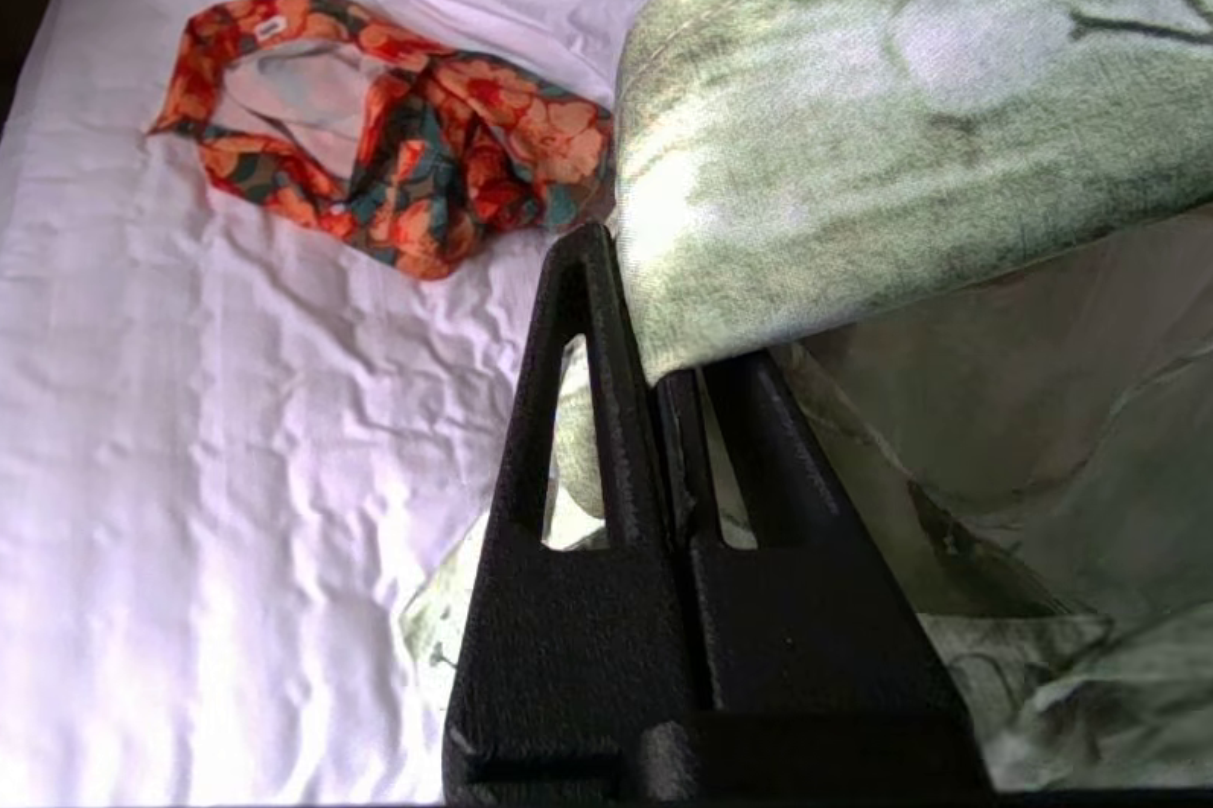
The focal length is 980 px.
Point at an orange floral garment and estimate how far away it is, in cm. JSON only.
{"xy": [486, 145], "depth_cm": 87.8}
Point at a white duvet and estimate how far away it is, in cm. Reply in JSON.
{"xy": [209, 434], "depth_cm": 75.4}
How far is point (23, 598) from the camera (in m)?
0.66
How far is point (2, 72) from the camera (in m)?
1.90
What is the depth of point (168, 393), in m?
0.78
